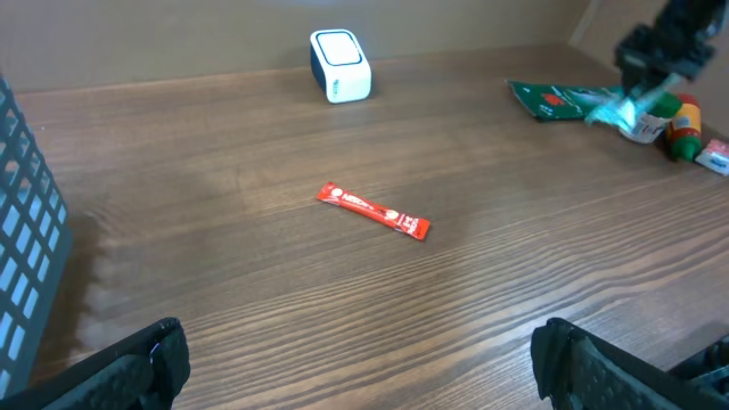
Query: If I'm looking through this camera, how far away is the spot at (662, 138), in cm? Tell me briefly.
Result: Relative to the camera, the spot at (662, 138) sits at a depth of 72.1cm.
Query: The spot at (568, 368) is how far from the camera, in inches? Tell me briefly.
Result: Measured from the camera, the spot at (568, 368) is 3.3in away.
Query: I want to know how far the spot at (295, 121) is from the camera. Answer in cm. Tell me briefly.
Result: From the lens, the spot at (295, 121) is about 62.7cm away.
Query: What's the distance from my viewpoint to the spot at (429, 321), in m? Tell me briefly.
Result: The spot at (429, 321) sits 0.404m from the camera.
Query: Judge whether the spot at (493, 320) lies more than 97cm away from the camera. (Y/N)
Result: N
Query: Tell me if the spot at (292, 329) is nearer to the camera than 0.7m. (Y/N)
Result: Y
